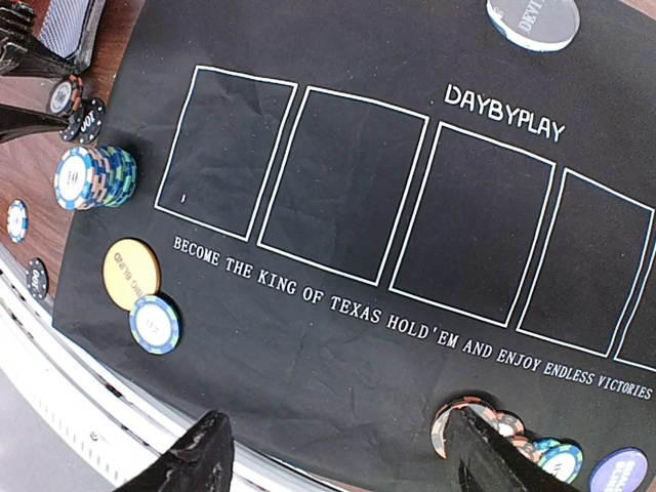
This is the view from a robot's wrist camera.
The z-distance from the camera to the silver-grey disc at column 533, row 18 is 15.7 centimetres.
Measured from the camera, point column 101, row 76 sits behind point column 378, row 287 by 3.2 centimetres.
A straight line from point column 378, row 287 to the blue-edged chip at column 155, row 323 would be 14.3 centimetres long.
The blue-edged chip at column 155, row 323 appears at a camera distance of 20.2 centimetres.
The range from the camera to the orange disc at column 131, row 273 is 20.6 centimetres.
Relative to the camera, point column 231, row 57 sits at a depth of 19.1 centimetres.
